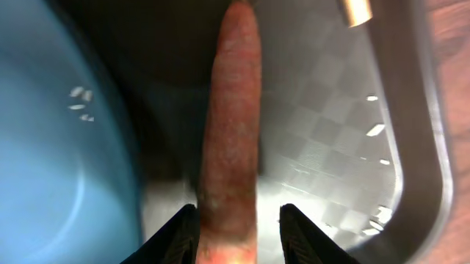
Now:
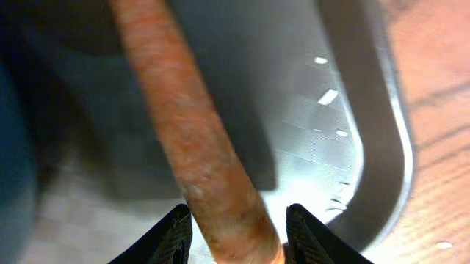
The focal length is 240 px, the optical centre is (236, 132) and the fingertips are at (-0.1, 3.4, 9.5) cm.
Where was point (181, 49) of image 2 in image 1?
[254, 86]
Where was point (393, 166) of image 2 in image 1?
[431, 195]
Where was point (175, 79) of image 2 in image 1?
[240, 110]
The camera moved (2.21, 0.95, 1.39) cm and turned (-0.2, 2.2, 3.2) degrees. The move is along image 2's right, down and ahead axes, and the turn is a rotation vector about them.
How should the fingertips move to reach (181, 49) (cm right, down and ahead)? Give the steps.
In image 1: (254, 86)
Lens distortion: small
Corrected for the turn = (254, 86) rotated by (0.2, -2.2, -3.2) degrees = (242, 85)
Shift in x = 242 − 181 = 61 px
Pixels from centre = 242 − 236 = 6 px
Depth = (focal length × move right − pixels from centre × move ahead) ÷ shift = (240 × 2.21 − 6 × 1.39) ÷ 61 = (530.4 − 8.34) ÷ 61 = 522.06 ÷ 61 = 8.6 cm
Right of the camera = (x − centre x) × depth ÷ focal length = (181 − 236) × 8.6 ÷ 240 = -2.0 cm
Down from the camera = (y − centre y) × depth ÷ focal length = (49 − 132) × 8.6 ÷ 240 = -3.0 cm
From the fingertips = (right, down, depth) − fingertips = (-2.0, -3.0, 8.6) − (-0.1, 3.4, 9.5) = (-1.9, -6.4, -0.9) cm
Between the fingers? no
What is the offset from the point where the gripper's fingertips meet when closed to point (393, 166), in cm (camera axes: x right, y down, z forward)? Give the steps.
In image 1: (431, 195)
Lens distortion: small, but the parallax is too slight for a reliable depth
Depth ≈ 9.8 cm
Right of the camera = (x − centre x) × depth ÷ focal length = (393 − 236) × 9.8 ÷ 240 = 6.4 cm
Down from the camera = (y − centre y) × depth ÷ focal length = (166 − 132) × 9.8 ÷ 240 = 1.4 cm
From the fingertips = (right, down, depth) − fingertips = (6.4, 1.4, 9.8) − (-0.1, 3.4, 9.5) = (6.5, -2.0, 0.3) cm
Between the fingers? no
